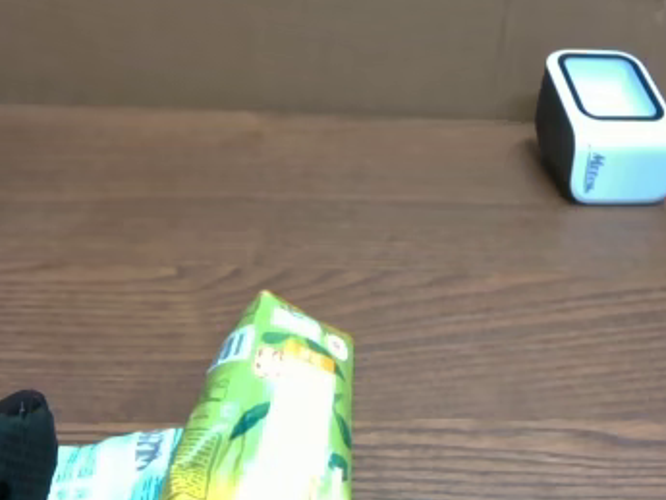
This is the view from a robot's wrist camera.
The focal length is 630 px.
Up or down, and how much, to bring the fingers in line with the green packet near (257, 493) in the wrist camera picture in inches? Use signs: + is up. -4.6
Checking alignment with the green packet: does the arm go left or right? left
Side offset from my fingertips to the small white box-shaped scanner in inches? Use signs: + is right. 7.0
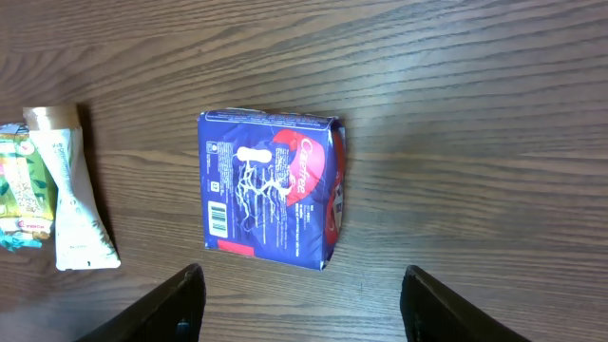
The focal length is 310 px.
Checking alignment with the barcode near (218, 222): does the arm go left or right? left
